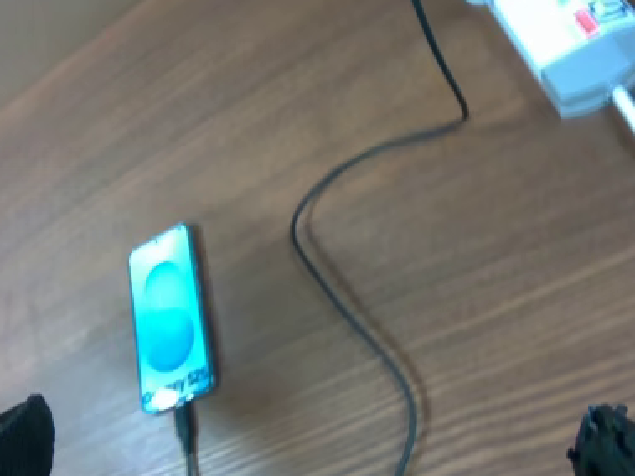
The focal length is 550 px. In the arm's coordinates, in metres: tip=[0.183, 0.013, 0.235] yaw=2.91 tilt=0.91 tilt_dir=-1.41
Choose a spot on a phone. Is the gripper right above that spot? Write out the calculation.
Phone: pixel (170, 320)
Spot straight below the gripper: (512, 447)
Offset right in the image ~ -0.251 m
Offset up in the image ~ 0.095 m
Image right, in the arm's axes = (cos(yaw), sin(yaw)) = (cos(2.91), sin(2.91)) = (-0.973, 0.230)
Image up, in the arm's axes = (-sin(yaw), cos(yaw)) = (-0.230, -0.973)
Move = offset right * image right + offset up * image up = -0.251 * (-0.973, 0.230) + 0.095 * (-0.230, -0.973) = (0.222, -0.150) m
Goal = tip + move = (0.183, 0.013) + (0.222, -0.150) = (0.405, -0.137) m
Length of the move = sqrt(0.222**2 + (-0.150)**2) = 0.268 m
Lined up (within 0.02 m)? 0.268 >= 0.02, so no
